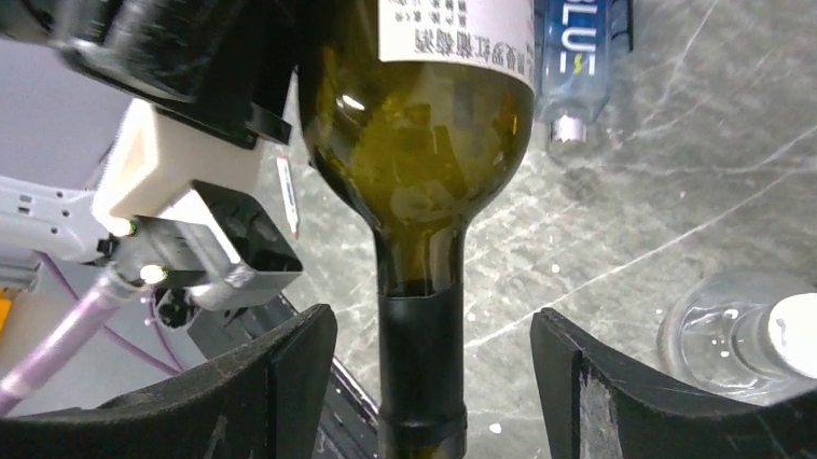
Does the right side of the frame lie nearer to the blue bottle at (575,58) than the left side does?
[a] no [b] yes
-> [b]
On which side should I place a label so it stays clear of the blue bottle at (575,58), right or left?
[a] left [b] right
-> [a]
